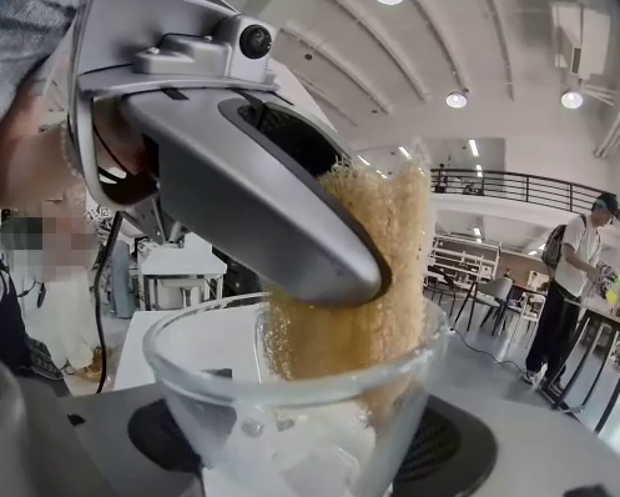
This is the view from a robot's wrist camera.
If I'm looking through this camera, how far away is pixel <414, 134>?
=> roughly 5.55m
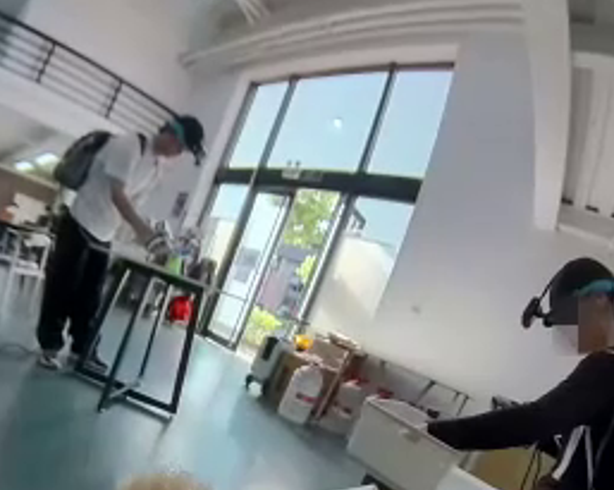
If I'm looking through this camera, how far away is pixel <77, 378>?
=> roughly 1.59m
